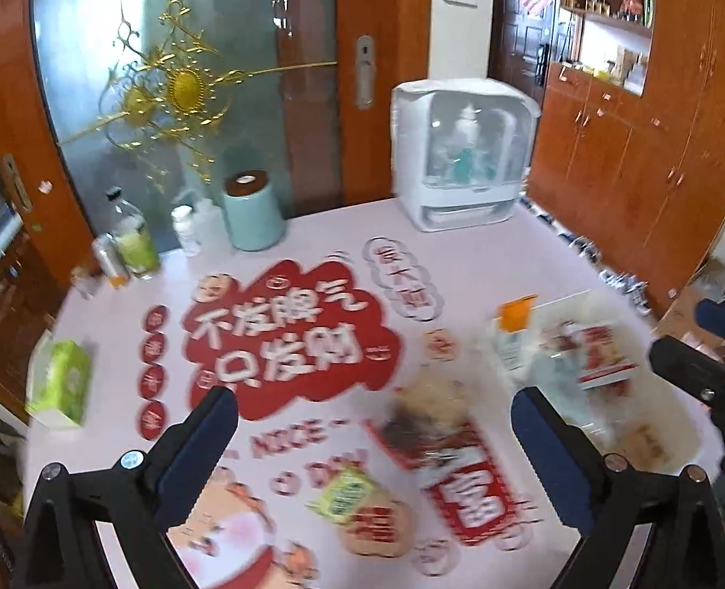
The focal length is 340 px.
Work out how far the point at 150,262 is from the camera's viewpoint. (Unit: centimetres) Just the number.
58.1
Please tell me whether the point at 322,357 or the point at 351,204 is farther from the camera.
point at 351,204
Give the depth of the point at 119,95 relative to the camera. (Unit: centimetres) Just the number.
42.2
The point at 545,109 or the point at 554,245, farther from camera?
point at 545,109
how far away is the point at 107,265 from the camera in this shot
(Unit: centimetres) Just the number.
53.3
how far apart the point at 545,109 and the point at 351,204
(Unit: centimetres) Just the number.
183.6
